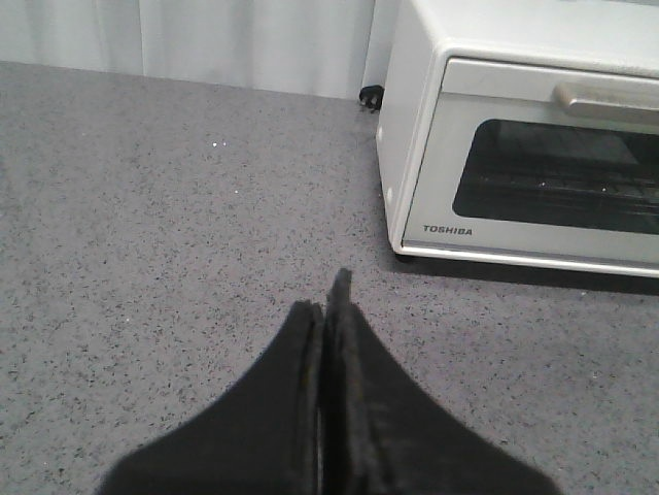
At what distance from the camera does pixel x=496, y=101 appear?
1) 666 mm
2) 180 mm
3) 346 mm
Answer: 3
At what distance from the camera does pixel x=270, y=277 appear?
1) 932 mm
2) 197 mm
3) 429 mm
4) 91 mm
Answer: 3
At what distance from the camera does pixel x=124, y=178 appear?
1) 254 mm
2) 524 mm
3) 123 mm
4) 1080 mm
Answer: 2
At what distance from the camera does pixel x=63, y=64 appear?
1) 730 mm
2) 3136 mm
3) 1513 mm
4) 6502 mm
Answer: 1
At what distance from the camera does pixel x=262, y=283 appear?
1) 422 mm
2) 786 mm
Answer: 1
